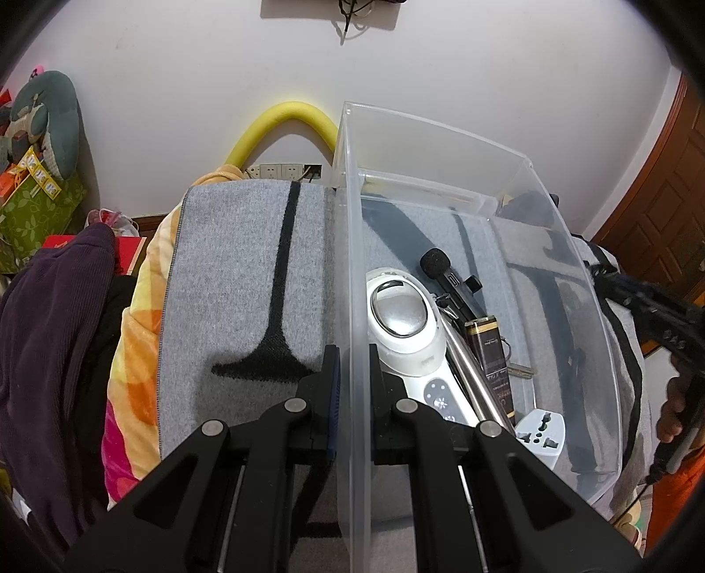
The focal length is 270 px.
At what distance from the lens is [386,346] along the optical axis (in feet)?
0.401

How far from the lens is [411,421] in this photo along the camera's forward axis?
2.76 inches

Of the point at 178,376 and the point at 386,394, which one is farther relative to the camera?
the point at 178,376

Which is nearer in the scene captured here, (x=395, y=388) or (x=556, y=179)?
(x=395, y=388)

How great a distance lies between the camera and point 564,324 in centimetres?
14.6

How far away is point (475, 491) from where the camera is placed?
0.173ft

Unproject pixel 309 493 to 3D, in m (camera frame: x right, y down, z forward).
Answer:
(-0.022, 0.109, 0.109)

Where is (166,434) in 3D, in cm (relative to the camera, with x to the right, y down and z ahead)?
(-10.3, 8.3, 10.6)

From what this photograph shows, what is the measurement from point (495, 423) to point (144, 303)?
322 mm

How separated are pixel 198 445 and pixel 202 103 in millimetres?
1017

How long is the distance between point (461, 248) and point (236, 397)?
19.4 cm

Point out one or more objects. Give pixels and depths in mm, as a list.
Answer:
- white plug adapter [542,433]: 110 mm
- yellow foam tube [277,114]: 739 mm
- black microphone [445,275]: 171 mm
- metal rod [466,370]: 135 mm
- orange quilt [131,344]: 205 mm
- dark slim box [493,361]: 144 mm

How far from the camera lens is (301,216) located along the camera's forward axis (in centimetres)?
18.7

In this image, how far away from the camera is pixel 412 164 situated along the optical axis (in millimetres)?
194

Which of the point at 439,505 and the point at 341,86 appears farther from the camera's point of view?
the point at 341,86

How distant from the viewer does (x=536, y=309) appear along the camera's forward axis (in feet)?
0.578

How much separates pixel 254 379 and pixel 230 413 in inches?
0.93

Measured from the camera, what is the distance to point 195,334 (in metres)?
0.137
